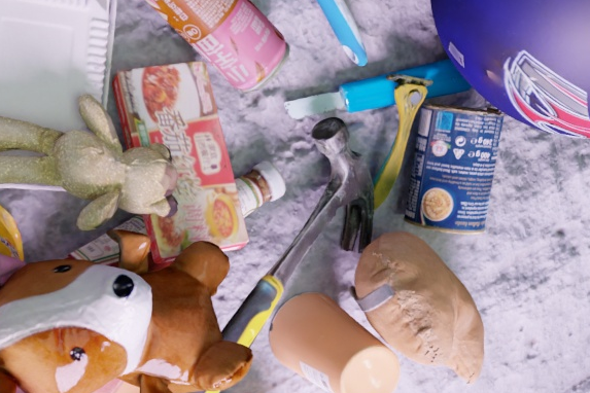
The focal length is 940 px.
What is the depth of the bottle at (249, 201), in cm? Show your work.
Edges: (77, 259), (279, 173)
Physical size parallel to the image plane ~ 18.2 cm
Size in pixels = sqrt((279 - 77)**2 + (259 - 173)**2) = 220 px
Distance from the camera = focal length * physical size / size in pixels = 940 * 18.2 / 220 = 77.8 cm
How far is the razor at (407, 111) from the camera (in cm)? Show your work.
Edges: (420, 77), (374, 208)
Physical size parallel to the image plane ~ 12.5 cm
Size in pixels = sqrt((420 - 374)**2 + (208 - 77)**2) = 139 px
Distance from the camera = focal length * physical size / size in pixels = 940 * 12.5 / 139 = 84.5 cm
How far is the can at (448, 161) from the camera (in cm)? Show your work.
Edges: (462, 107), (442, 230)
Physical size parallel to the image plane ~ 11.5 cm
Size in pixels = sqrt((462 - 442)**2 + (230 - 107)**2) = 125 px
Distance from the camera = focal length * physical size / size in pixels = 940 * 11.5 / 125 = 86.5 cm
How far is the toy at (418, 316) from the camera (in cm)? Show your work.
Edges: (362, 252), (480, 370)
Physical size parallel to the image plane ~ 15.6 cm
Size in pixels = sqrt((480 - 362)**2 + (370 - 252)**2) = 167 px
Distance from the camera = focal length * physical size / size in pixels = 940 * 15.6 / 167 = 87.8 cm
